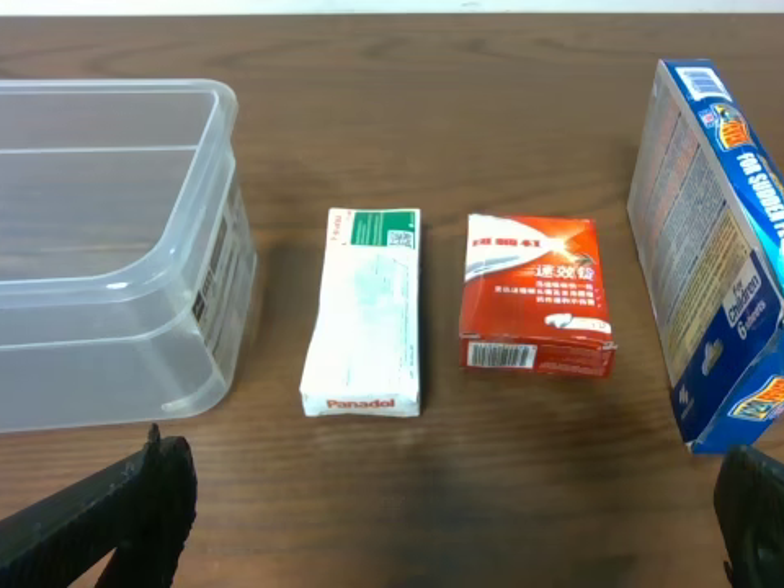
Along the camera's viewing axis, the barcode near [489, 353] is 24 centimeters out.
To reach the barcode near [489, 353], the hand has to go right.
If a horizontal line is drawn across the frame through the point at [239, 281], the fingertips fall below it.
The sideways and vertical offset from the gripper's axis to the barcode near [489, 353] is 2 centimeters right and 5 centimeters down.
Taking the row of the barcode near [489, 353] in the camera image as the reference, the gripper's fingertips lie below it.
